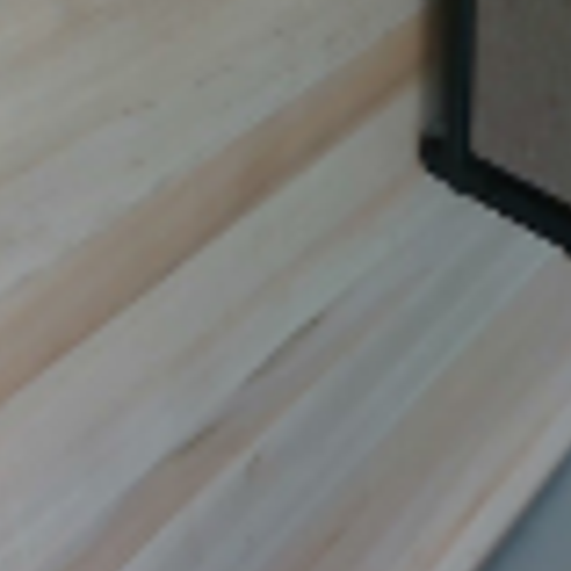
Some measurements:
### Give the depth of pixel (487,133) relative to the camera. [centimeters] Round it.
Estimated at 51 cm.

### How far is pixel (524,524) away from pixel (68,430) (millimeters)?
Somewhere around 485 mm.

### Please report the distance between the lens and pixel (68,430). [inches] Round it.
Around 17 in.

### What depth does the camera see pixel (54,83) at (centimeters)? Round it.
It's 37 cm away.

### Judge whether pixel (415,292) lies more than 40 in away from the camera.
no

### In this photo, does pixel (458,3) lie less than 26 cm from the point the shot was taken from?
no

